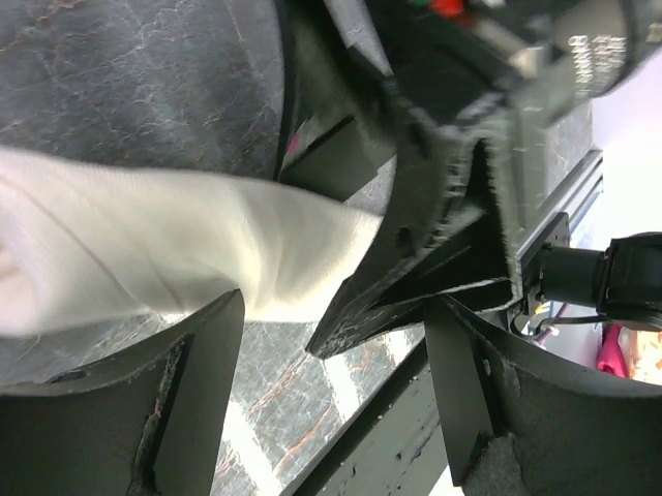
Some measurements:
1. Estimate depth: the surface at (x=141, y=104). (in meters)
0.152 metres
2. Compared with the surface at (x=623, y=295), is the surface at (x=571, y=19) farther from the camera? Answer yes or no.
No
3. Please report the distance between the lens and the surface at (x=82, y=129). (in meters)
0.140 metres
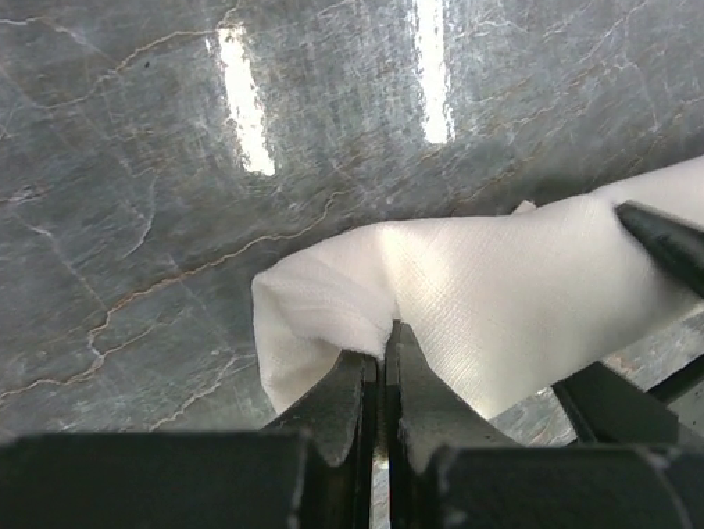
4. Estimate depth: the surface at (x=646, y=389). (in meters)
0.288 metres
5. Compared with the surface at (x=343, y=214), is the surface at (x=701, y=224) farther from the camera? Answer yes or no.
Yes
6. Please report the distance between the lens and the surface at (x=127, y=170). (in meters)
0.121 metres
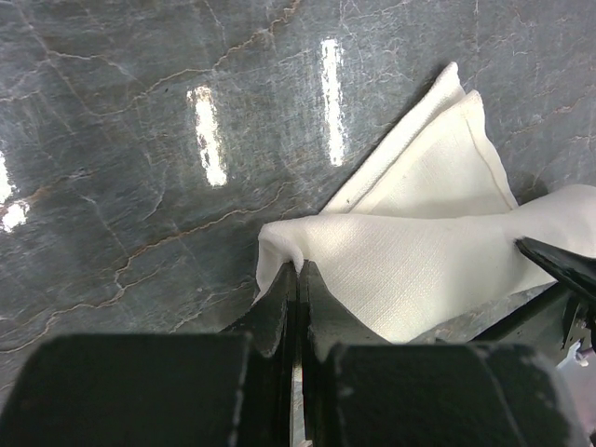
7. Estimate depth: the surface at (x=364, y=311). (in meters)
0.151 metres
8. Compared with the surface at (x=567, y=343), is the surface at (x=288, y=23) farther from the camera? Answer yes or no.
No
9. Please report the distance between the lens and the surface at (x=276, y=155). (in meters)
0.140 metres
